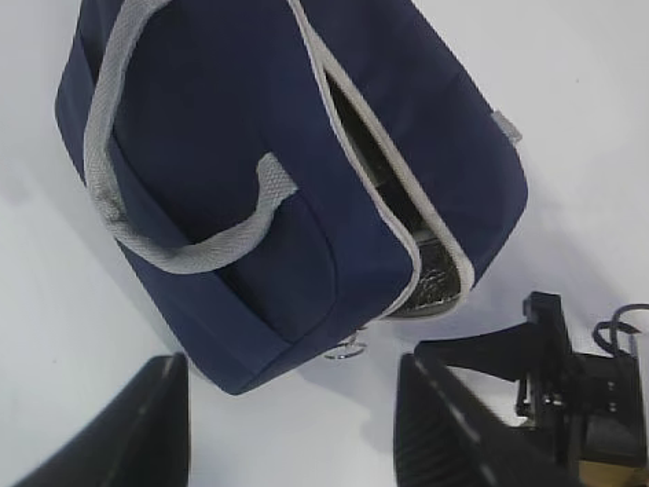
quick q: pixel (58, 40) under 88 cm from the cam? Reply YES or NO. YES.
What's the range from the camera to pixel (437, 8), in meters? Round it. 0.66 m.
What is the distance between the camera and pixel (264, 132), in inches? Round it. 12 in.
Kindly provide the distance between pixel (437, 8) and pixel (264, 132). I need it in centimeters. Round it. 41 cm.
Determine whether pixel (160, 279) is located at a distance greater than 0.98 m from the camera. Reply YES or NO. NO.
